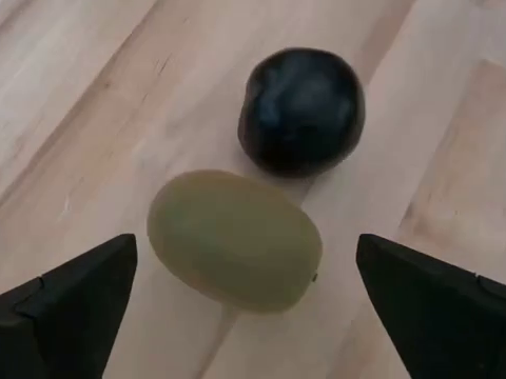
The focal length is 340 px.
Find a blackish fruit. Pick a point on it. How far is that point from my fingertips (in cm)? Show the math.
Where the fingertips would meet: pixel (250, 252), depth ≈ 11.0 cm
Blackish fruit: pixel (302, 111), depth ≈ 13.6 cm
Ahead = object depth - fingertip depth = 13.6 - 11.0 = 2.6 cm
Right of the fingertips ≈ 2.3 cm
Down from the fingertips ≈ -5.2 cm
Distance = √(ahead² + right² + down²) = √(2.6² + 2.3² + (-5.2)²) = 6.3 cm
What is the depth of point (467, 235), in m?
0.166
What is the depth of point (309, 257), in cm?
13.0
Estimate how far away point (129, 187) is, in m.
0.181
